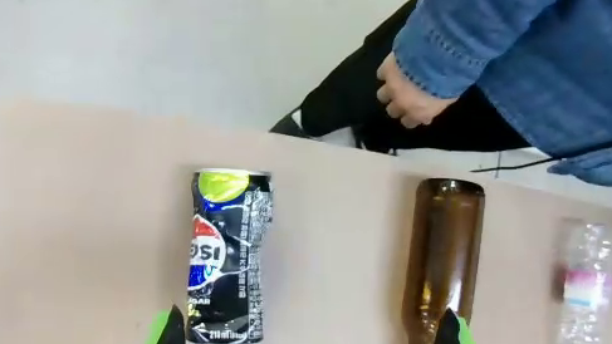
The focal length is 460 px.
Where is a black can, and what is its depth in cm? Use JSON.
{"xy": [231, 220], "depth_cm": 27.1}
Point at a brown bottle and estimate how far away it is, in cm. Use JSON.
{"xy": [449, 205], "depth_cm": 31.0}
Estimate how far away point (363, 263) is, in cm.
34.3
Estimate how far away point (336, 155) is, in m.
0.339
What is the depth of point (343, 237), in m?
0.339
